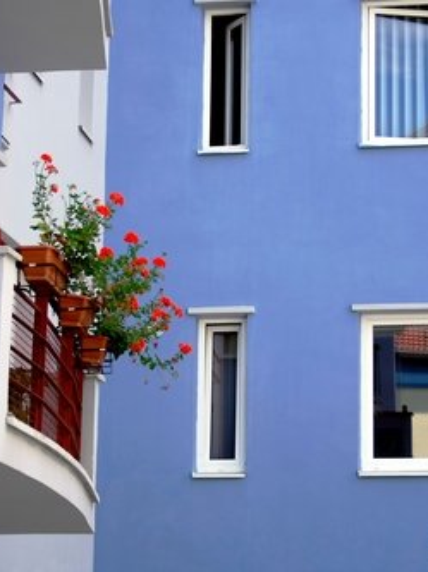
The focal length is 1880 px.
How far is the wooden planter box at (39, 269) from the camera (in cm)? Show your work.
Edge pixels: (43, 244), (43, 290)
Actual size ≈ 25.8 cm
Apparent size = 290 - 244 = 46 px
Depth = focal length · actual size / apparent size = 1880 · 25.8 / 46 = 1054.4 cm
